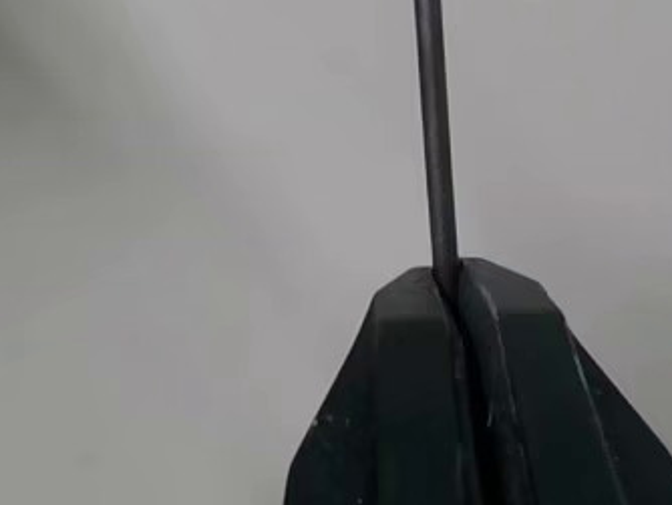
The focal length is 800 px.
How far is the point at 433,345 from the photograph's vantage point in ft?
0.236

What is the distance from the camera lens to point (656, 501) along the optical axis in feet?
0.200

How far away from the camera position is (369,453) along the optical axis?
65 millimetres

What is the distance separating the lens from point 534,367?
6.9cm

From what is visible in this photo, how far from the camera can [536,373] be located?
0.068 m

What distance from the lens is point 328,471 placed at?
0.065 meters
